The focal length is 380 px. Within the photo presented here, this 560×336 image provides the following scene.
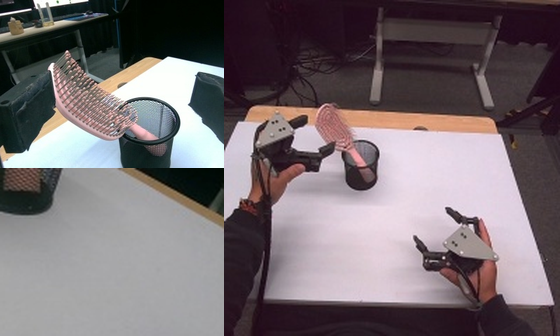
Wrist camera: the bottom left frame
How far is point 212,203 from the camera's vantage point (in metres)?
1.749

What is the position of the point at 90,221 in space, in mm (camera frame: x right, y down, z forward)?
(-20, -27, 338)

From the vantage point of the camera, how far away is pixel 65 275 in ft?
0.850

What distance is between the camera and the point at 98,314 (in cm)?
24.0

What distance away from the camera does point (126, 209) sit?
0.390 meters

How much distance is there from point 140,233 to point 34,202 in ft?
0.351

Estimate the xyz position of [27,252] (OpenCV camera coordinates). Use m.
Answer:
(-0.060, 0.001, 0.262)

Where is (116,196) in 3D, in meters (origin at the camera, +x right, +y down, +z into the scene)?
(0.003, -0.058, 0.409)

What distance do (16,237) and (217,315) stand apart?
156mm

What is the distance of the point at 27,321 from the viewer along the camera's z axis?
8.21 inches

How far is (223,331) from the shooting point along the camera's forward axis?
0.917ft

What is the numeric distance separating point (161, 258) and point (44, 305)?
13.8 cm

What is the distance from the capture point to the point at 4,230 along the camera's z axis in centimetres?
27.3

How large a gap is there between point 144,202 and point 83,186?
71 mm

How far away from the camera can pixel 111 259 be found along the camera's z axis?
0.299 m

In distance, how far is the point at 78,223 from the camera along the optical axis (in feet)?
1.073

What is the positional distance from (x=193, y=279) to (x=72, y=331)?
140mm
